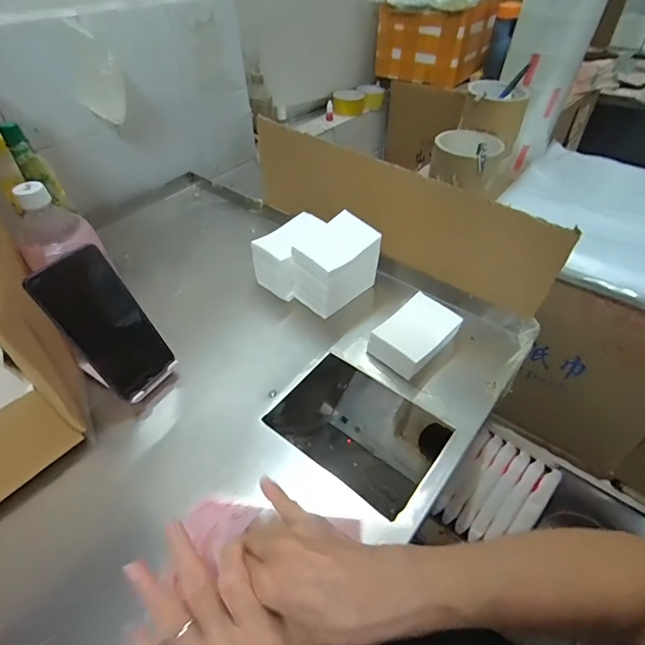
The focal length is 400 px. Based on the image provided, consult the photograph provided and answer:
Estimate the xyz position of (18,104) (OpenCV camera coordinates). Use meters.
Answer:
(-0.433, -0.311, 0.564)

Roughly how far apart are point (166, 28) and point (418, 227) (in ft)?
1.834

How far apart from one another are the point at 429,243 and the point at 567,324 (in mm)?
258

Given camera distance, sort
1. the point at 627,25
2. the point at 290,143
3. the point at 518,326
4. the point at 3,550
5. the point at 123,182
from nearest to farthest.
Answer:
the point at 3,550, the point at 518,326, the point at 290,143, the point at 123,182, the point at 627,25

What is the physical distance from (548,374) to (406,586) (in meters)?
0.513

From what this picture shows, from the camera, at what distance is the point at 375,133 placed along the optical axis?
4.190 ft

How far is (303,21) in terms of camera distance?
131.3 cm

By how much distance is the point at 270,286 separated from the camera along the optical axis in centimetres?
58.3

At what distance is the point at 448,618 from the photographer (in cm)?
26.3

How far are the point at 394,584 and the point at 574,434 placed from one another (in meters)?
0.575

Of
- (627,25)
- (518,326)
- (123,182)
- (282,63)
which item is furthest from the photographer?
(627,25)

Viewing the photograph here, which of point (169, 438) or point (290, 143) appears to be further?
point (290, 143)

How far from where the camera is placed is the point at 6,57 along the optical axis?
1.750 feet

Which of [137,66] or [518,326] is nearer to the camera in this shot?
[518,326]

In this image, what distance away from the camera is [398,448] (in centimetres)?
56.6

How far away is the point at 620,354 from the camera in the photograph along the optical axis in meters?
0.565

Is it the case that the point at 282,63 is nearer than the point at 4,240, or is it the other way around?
the point at 4,240

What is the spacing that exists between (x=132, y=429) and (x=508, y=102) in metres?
0.675

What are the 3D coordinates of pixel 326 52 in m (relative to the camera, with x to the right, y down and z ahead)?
(0.015, -0.932, 1.366)

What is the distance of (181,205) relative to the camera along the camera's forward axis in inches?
30.61

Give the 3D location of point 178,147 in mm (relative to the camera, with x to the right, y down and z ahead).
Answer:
(-281, -341, 773)

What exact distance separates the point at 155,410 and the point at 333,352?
0.226 m

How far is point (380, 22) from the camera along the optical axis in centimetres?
108.8
